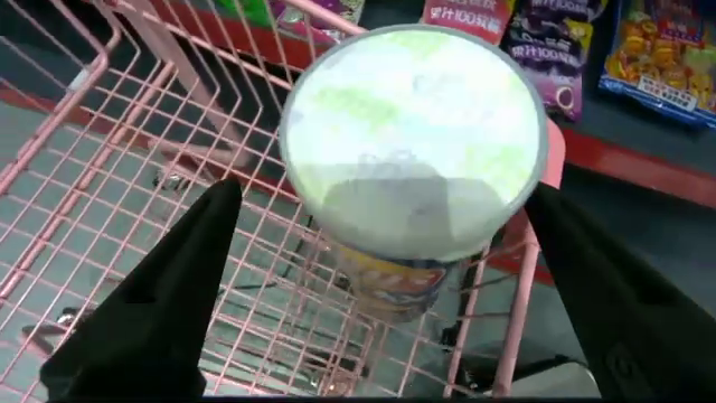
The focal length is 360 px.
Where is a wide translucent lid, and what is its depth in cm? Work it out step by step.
Location: (414, 129)
Endpoints: (281, 142), (546, 142)
Apparent size = 546 - 281 = 265 px
True size: about 6.7 cm
Depth = focal length * true size / apparent size = 360 * 6.7 / 265 = 9.1 cm
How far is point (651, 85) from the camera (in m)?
0.458
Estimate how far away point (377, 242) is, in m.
0.084
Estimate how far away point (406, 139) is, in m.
0.088
